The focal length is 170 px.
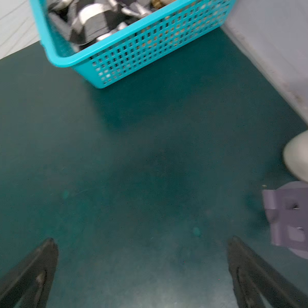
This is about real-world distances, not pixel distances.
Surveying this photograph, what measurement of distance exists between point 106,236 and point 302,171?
0.277 m

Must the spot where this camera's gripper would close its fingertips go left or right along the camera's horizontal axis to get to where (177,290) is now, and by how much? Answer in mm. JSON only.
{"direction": "right", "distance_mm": 38}

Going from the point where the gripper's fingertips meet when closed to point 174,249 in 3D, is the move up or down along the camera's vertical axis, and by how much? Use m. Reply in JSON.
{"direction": "down", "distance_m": 0.073}

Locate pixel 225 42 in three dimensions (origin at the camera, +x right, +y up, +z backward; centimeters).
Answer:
(13.7, 20.2, -34.4)

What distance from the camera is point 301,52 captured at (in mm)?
270

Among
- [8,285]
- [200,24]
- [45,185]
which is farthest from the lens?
[200,24]

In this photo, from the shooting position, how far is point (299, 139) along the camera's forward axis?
9.62 inches

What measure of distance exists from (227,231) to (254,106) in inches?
7.42

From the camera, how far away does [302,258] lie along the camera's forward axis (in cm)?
23.0

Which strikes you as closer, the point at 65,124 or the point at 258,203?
the point at 258,203

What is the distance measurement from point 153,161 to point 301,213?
0.596 ft

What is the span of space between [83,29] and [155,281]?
1.193ft

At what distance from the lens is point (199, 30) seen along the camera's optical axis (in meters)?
0.337

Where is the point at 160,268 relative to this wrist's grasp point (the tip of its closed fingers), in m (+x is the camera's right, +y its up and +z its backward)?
(0.018, -0.094, -0.140)

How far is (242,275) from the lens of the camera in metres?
0.081

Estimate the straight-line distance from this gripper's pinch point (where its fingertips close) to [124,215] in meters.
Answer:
0.172

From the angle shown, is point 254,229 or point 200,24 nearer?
point 254,229

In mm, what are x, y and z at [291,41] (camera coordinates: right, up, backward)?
(206, 160, -277)

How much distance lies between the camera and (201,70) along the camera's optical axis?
32.9 centimetres

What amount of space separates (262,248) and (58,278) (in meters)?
0.277

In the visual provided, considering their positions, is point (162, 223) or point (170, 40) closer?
point (162, 223)

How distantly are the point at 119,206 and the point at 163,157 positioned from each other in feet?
0.329

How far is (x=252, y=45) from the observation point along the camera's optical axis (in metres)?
0.329

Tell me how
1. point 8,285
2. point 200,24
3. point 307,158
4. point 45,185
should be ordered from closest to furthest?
point 8,285, point 307,158, point 45,185, point 200,24

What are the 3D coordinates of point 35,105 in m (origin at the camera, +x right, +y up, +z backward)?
(-0.251, 0.097, -0.340)

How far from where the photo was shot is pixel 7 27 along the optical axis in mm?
381

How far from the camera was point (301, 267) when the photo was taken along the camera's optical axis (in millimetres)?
228
